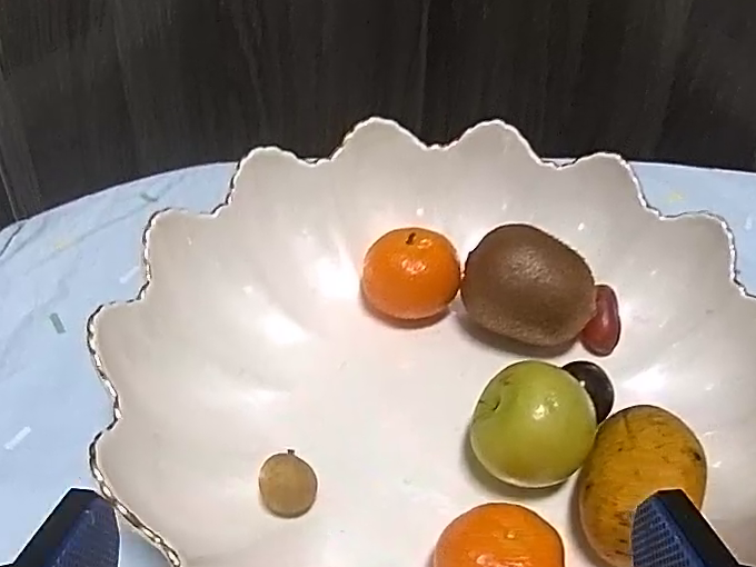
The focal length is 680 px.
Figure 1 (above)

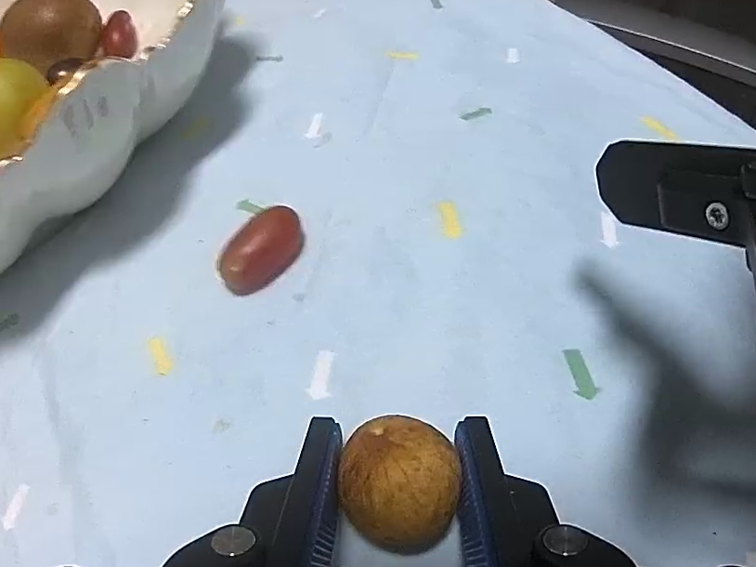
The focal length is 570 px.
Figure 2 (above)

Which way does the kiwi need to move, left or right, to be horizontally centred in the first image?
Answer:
left
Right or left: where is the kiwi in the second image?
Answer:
left
